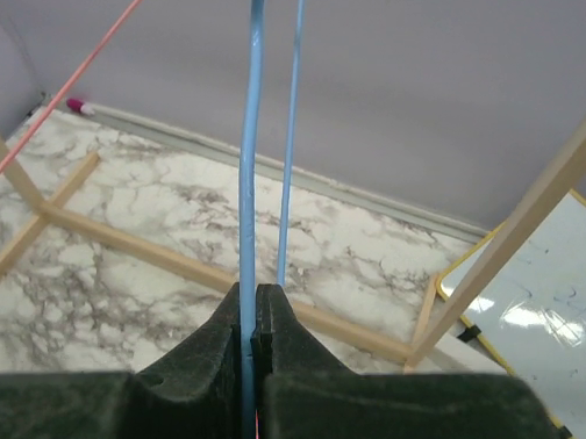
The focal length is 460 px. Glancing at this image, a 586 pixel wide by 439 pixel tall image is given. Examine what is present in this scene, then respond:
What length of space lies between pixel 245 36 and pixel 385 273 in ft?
1.27

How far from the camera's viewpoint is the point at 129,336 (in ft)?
2.03

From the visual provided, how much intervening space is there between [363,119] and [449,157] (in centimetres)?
13.2

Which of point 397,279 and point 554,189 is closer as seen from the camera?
point 554,189

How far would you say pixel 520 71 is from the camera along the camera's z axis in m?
0.52

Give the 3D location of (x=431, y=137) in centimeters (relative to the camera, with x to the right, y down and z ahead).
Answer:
(19.0, -11.2, 63.8)

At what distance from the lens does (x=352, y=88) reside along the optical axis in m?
0.62

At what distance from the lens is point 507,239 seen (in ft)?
1.08

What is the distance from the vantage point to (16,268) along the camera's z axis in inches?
26.43

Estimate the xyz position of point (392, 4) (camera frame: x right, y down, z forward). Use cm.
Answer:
(11.0, -23.9, 51.6)

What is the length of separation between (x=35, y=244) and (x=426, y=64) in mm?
620

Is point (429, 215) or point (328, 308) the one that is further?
point (429, 215)

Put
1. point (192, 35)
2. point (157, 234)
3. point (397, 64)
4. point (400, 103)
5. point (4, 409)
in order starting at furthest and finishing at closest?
point (157, 234) > point (192, 35) > point (400, 103) > point (397, 64) > point (4, 409)

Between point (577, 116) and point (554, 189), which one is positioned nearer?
point (554, 189)

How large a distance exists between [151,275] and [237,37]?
0.36m

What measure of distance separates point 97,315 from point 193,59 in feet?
1.32

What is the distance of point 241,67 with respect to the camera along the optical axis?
2.204 ft

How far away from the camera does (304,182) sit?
0.78 meters

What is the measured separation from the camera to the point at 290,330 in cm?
10.0

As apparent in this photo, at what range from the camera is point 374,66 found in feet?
1.92

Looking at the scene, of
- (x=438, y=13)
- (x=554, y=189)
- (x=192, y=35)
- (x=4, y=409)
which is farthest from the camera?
(x=192, y=35)

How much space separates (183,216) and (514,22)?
515mm

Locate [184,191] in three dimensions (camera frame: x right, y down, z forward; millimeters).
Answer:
(-181, -47, 759)
